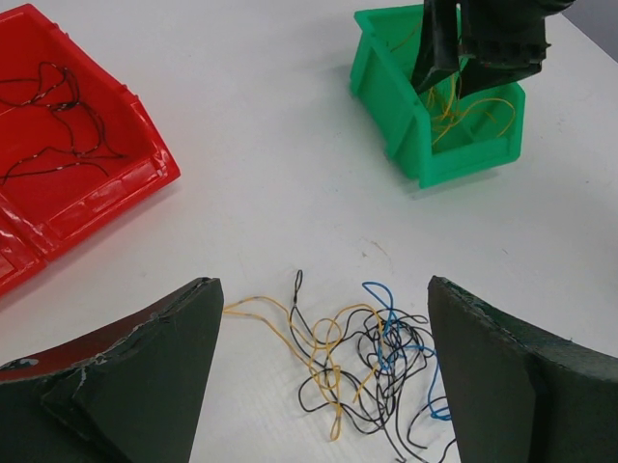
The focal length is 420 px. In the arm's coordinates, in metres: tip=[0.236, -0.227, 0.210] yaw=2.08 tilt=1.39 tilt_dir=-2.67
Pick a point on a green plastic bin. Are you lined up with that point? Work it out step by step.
Green plastic bin: at (471, 149)
Where the gripper would land if it went straight down: (282, 381)
Error right in the image ≈ 0.163 m
Error up in the image ≈ 0.206 m
Image right, in the arm's axes = (cos(yaw), sin(yaw)) = (cos(2.08), sin(2.08)) = (-0.487, 0.873)
Image up, in the arm's axes = (-sin(yaw), cos(yaw)) = (-0.873, -0.487)
Move = error right × image right + error up × image up = 0.163 × (-0.487, 0.873) + 0.206 × (-0.873, -0.487) = (-0.259, 0.042) m
Goal = tip + move = (0.236, -0.227) + (-0.259, 0.042) = (-0.023, -0.185) m
Distance to move = √((-0.259)² + 0.042²) = 0.262 m
Lined up (within 0.02 m)? 0.262 ≥ 0.02, so no
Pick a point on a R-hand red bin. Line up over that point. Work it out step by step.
R-hand red bin: at (31, 224)
Where the gripper would land if it went straight down: (282, 381)
Error right in the image ≈ -0.181 m
Error up in the image ≈ 0.088 m
Image right, in the arm's axes = (cos(yaw), sin(yaw)) = (cos(2.08), sin(2.08)) = (-0.487, 0.873)
Image up, in the arm's axes = (-sin(yaw), cos(yaw)) = (-0.873, -0.487)
Move = error right × image right + error up × image up = -0.181 × (-0.487, 0.873) + 0.088 × (-0.873, -0.487) = (0.011, -0.201) m
Goal = tip + move = (0.236, -0.227) + (0.011, -0.201) = (0.247, -0.428) m
Distance to move = √(0.011² + (-0.201)²) = 0.201 m
Lined up before the move (within 0.02 m)? 0.201 ≥ 0.02, so no
